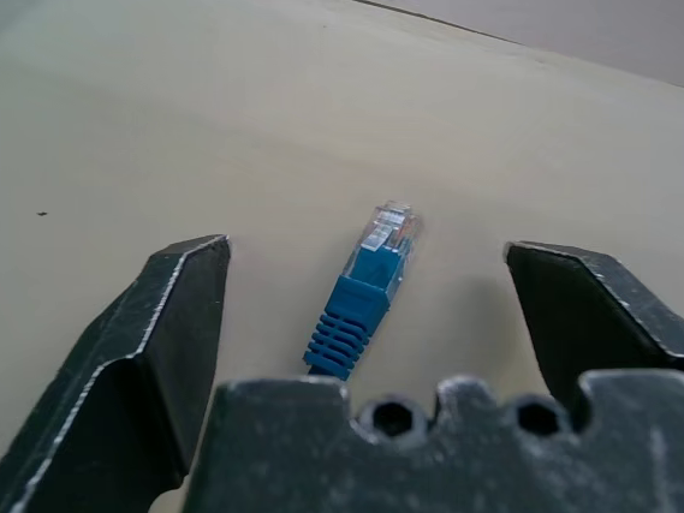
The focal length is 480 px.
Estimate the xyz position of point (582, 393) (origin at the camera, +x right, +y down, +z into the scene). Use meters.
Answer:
(0.029, 0.016, 0.057)

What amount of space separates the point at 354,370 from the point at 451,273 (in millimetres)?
32

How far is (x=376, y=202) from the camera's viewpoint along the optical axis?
0.386 feet

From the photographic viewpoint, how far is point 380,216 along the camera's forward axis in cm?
11.2

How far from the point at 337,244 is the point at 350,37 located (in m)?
0.070

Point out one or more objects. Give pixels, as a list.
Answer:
- blue cable (362, 298)

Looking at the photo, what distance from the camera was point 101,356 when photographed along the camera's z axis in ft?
0.192

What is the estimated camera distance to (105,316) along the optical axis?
6.5 cm

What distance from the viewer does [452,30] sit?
5.68 inches

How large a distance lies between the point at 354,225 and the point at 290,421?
6.6cm

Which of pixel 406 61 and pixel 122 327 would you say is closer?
pixel 122 327

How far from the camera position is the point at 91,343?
61 mm

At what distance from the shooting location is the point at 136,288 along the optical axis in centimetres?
6.9

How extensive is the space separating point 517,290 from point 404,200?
1.45 inches

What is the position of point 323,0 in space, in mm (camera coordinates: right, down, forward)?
(-6, -82, 148)

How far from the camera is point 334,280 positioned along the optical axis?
0.110 m

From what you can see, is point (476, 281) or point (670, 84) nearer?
point (476, 281)

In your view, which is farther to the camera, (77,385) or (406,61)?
(406,61)
